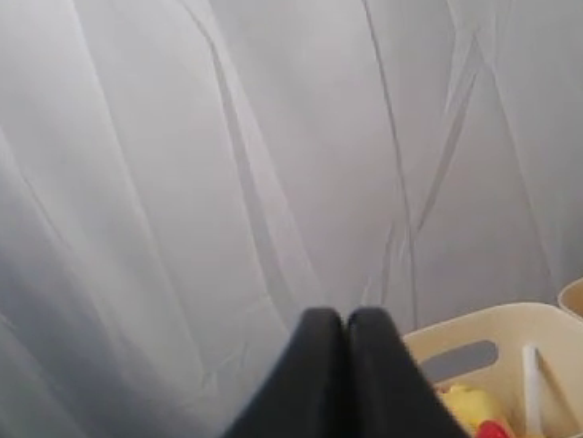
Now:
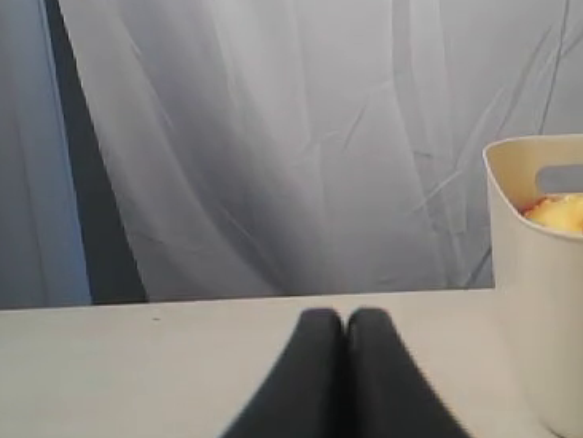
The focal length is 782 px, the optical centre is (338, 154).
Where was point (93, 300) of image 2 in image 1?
out of view
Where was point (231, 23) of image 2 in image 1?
[102, 281]
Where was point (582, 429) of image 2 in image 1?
out of view
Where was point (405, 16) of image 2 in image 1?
[267, 237]
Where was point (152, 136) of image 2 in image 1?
[42, 406]
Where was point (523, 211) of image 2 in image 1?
hidden
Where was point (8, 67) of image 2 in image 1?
out of view
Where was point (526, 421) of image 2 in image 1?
out of view
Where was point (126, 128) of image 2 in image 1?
[13, 405]
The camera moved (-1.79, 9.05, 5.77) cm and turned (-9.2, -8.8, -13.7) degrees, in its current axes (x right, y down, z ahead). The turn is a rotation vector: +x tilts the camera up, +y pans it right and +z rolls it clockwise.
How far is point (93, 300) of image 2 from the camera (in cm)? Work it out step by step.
Match in image 1: out of view, so can't triangulate
Depth by eye: about 105.4 cm
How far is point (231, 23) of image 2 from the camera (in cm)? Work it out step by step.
Match in image 1: (102, 281)
Lens distortion: small
With the camera's turn undone = (102, 281) rotated by (9.2, 8.8, 13.7) degrees = (221, 110)
Shift in y = 110 - 23 = 87 px
Pixels from centre = 110 - 154 = -44 px
Depth = (focal length * move down - pixels from centre * move ahead) / shift = (782 * 9.05 - (-44) * 5.77) / 87 = (7077.1 - (-253.88)) / 87 = 7330.98 / 87 = 84.3 cm
